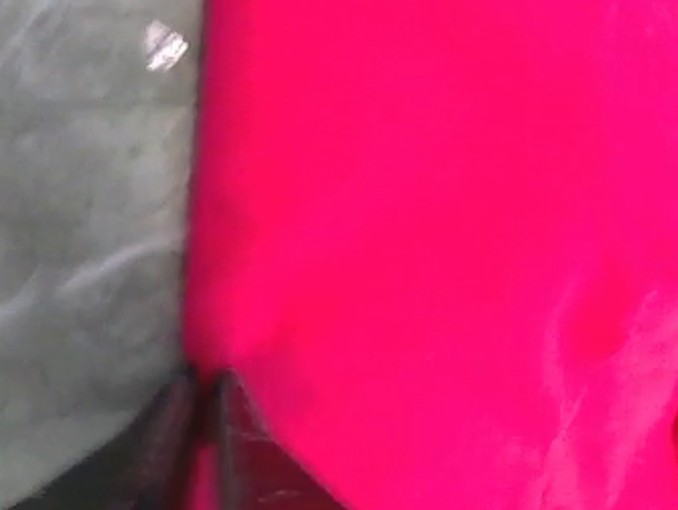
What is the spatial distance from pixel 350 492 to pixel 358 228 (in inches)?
2.54

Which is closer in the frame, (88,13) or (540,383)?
(88,13)

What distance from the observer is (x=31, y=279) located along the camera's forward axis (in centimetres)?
12.4

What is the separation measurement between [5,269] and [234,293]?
4.2 cm

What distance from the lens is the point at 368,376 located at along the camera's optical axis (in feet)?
0.560

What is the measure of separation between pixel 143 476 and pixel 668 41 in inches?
5.60

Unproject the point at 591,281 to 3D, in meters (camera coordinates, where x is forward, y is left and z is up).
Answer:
(0.190, -0.057, -0.006)

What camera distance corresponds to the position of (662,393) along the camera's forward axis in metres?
0.227

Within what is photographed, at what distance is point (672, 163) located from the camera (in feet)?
0.617

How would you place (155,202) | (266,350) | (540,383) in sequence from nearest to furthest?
(155,202), (266,350), (540,383)

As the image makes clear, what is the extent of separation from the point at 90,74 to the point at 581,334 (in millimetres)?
131

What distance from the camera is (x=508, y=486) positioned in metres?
0.203

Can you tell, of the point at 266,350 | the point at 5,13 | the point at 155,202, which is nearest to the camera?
the point at 5,13

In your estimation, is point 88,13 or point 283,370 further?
point 283,370

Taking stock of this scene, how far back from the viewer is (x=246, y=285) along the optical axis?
5.74 inches

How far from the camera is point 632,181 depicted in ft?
0.602

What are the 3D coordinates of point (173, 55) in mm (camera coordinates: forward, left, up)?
(124, 26, 31)

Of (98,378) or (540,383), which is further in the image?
(540,383)

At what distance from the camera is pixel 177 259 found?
0.453 feet

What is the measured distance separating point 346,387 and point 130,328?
0.051 metres

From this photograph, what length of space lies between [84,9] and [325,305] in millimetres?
72

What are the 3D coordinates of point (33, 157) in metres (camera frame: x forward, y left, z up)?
(0.117, 0.047, 0.015)

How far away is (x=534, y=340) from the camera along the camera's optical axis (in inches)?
7.39
